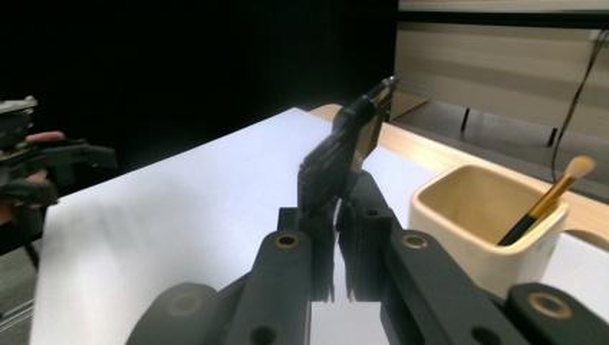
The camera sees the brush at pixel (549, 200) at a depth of 20.9 centimeters.
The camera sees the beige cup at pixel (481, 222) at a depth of 27.5 centimeters.
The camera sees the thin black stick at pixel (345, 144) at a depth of 7.6 centimeters.
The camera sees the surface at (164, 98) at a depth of 92.3 centimeters.
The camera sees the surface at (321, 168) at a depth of 7.5 centimeters.
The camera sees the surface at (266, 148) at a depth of 56.2 centimeters.
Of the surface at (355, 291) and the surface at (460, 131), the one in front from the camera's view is the surface at (355, 291).
